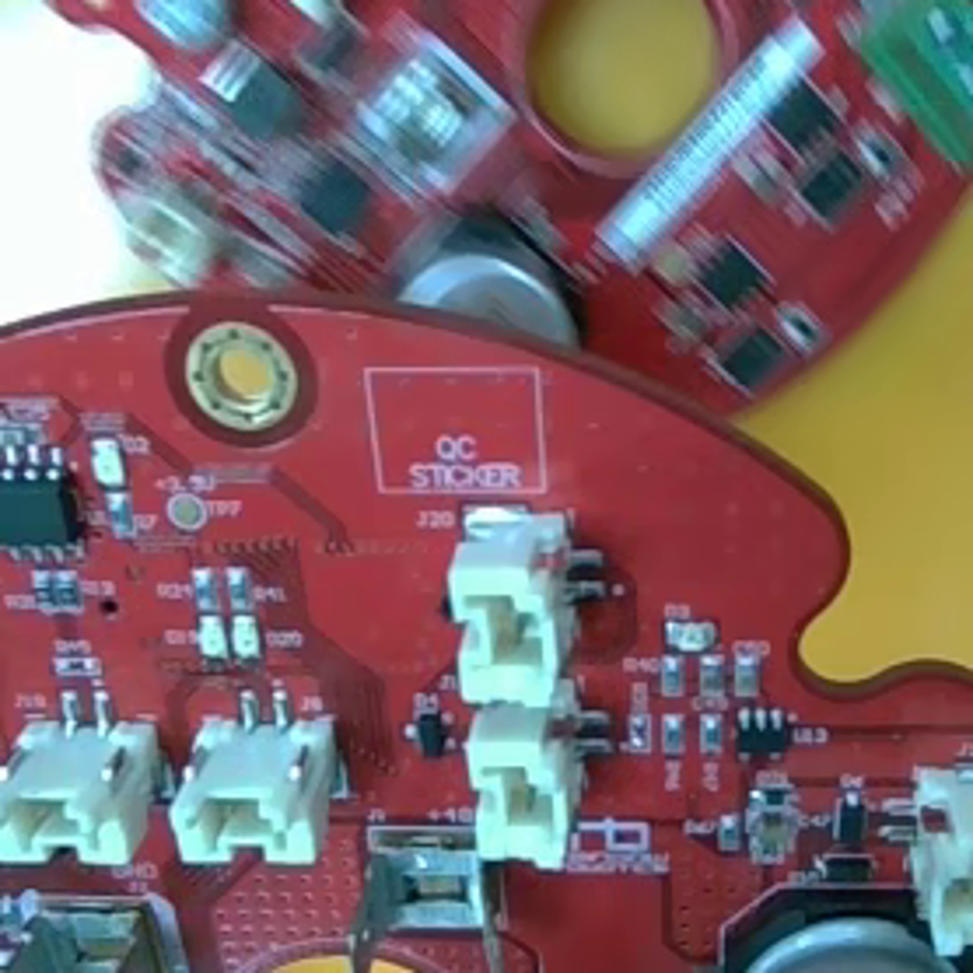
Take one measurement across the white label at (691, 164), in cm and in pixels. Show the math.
Actual span: about 2.8 cm
Edge pixels: (613, 253), (811, 31)
Span in pixels = sqrt((811 - 613)^2 + (253 - 31)^2) = 297 px
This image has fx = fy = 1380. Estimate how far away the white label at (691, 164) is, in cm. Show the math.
Distance from the camera = focal length * actual span / span in pixels = 1380 * 2.8 / 297 = 13.0 cm
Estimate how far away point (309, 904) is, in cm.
10.0
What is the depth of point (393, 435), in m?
0.084
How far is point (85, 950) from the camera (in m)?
0.101
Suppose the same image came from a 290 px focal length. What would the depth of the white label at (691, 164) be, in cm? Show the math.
Distance from the camera = focal length * actual span / span in pixels = 290 * 2.8 / 297 = 2.7 cm
